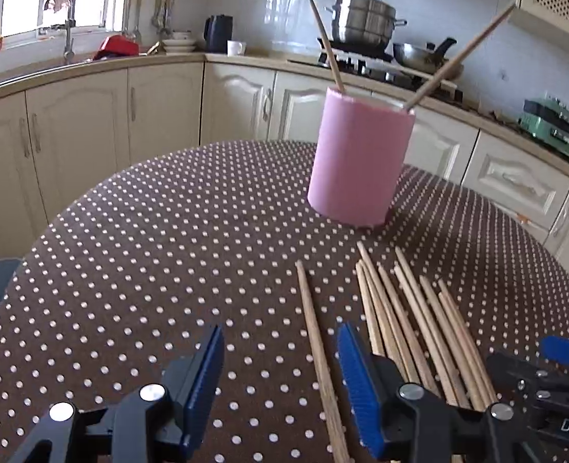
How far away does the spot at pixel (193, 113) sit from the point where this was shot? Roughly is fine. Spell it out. one thousand four hundred forty-one millimetres
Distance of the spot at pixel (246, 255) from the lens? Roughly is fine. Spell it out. two hundred twenty-six millimetres
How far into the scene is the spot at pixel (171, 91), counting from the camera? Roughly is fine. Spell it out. one thousand two hundred fifty-eight millimetres
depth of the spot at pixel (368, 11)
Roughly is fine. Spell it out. one thousand eighty-two millimetres
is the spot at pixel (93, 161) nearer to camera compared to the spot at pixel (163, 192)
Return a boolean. false
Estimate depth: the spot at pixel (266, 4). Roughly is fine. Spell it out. one thousand six hundred thirteen millimetres
